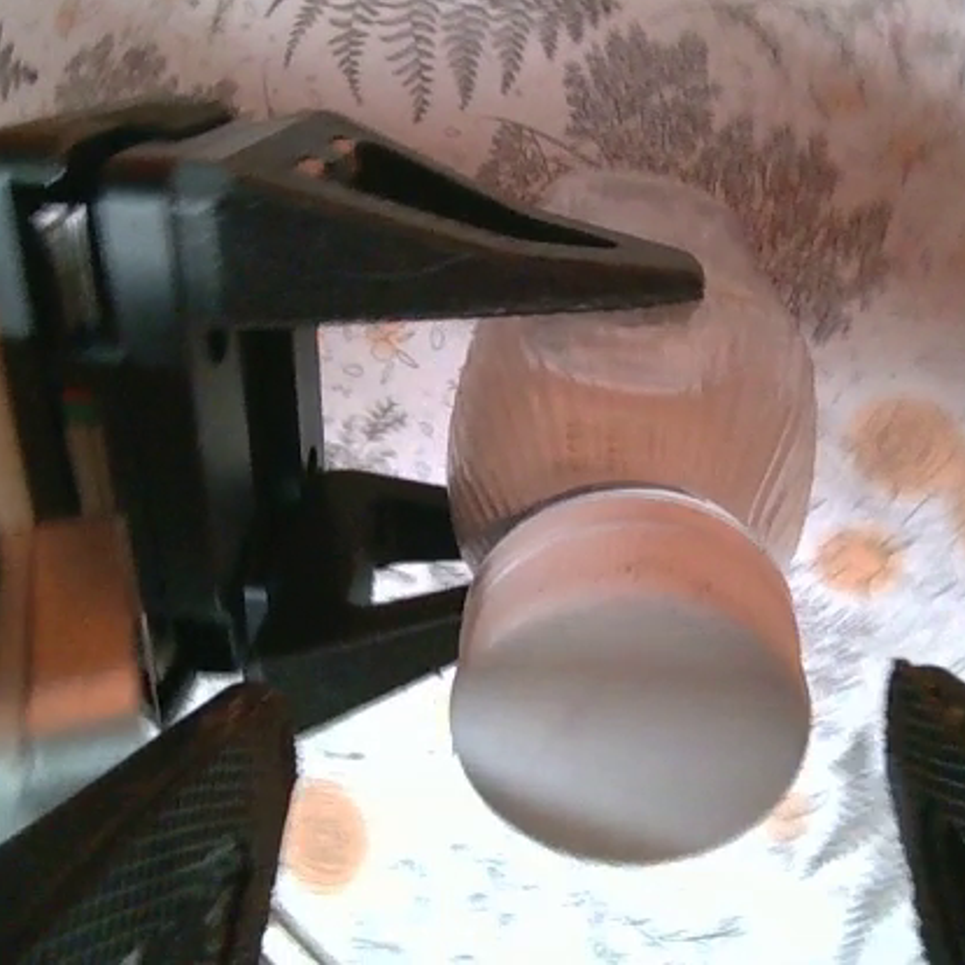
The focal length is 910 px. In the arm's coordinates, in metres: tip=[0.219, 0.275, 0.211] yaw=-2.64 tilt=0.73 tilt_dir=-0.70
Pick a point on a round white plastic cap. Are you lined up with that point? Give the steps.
Round white plastic cap: pixel (635, 712)
Where the gripper would land if lowered straight down: (588, 717)
Error right in the image: about 0.006 m
Error up in the image: about 0.000 m
Image right, in the arm's axes = (cos(yaw), sin(yaw)) = (cos(-2.64), sin(-2.64)) = (-0.877, -0.481)
Image up, in the arm's axes = (-sin(yaw), cos(yaw)) = (0.481, -0.877)
Move = error right * image right + error up * image up = 0.006 * (-0.877, -0.481) + 0.000 * (0.481, -0.877) = (-0.005, -0.003) m
Target = tip + move = (0.219, 0.275) + (-0.005, -0.003) = (0.214, 0.272) m
Distance to move = sqrt((-0.005)^2 + (-0.003)^2) = 0.006 m
Lined up (within 0.02 m)? 0.006 < 0.02, so yes
